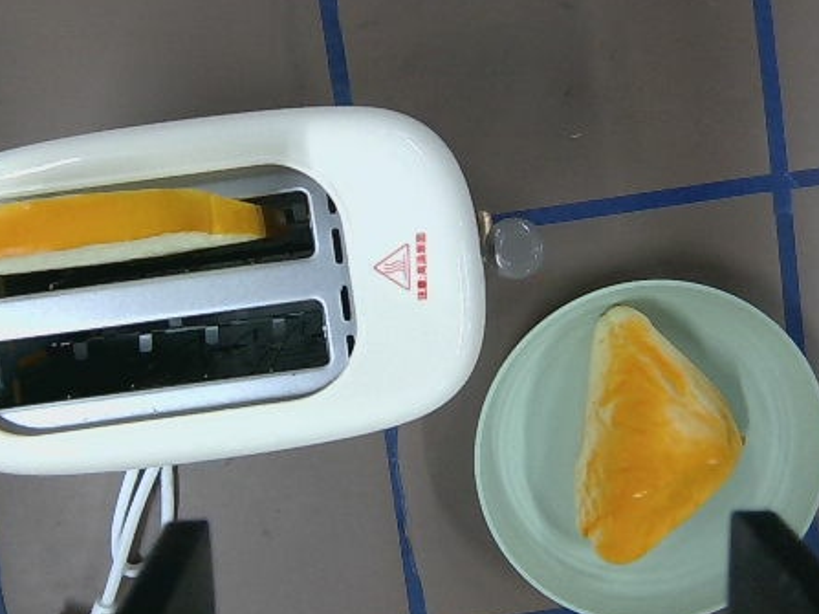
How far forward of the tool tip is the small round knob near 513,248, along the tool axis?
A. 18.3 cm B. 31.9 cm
A. 18.3 cm
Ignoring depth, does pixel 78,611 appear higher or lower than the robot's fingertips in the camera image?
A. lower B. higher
A. lower
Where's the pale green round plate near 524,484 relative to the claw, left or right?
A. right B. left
A. right
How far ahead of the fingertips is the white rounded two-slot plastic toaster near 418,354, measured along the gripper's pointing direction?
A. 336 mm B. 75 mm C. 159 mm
C. 159 mm
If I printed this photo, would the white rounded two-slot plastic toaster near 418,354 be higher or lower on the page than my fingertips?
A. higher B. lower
A. higher
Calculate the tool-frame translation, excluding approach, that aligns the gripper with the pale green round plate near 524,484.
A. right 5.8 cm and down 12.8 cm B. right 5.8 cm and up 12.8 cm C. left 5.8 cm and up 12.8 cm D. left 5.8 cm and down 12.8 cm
A. right 5.8 cm and down 12.8 cm
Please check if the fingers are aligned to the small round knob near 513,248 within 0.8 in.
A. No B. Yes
A. No
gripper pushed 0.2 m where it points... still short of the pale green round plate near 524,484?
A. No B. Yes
B. Yes
